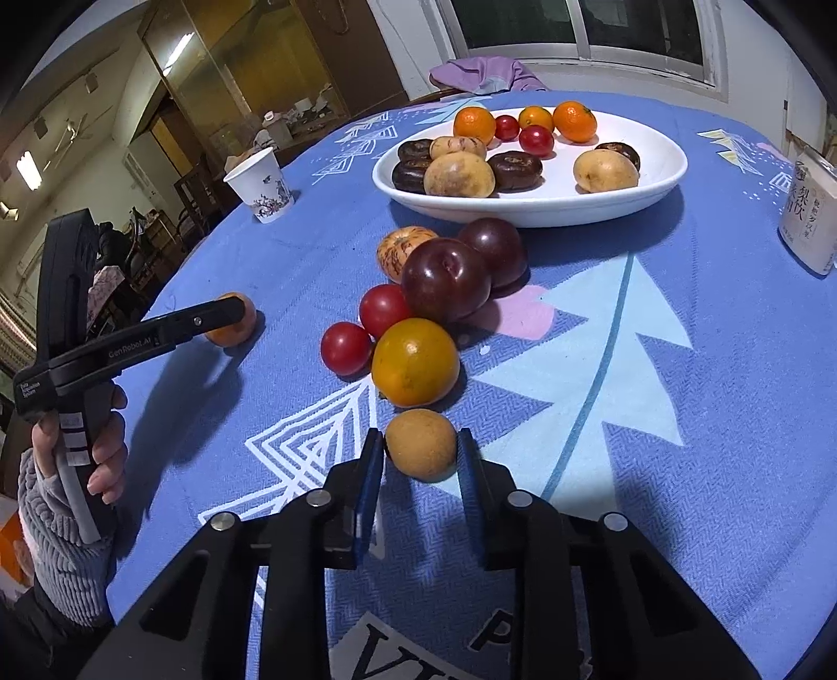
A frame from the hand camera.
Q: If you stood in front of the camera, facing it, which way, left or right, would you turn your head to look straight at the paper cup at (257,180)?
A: right
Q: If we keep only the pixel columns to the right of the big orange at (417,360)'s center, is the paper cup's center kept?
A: no
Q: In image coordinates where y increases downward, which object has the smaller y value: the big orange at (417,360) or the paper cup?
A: the paper cup
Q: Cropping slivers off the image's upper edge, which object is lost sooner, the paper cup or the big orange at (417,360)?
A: the paper cup
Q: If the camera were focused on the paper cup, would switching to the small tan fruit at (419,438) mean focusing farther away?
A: no
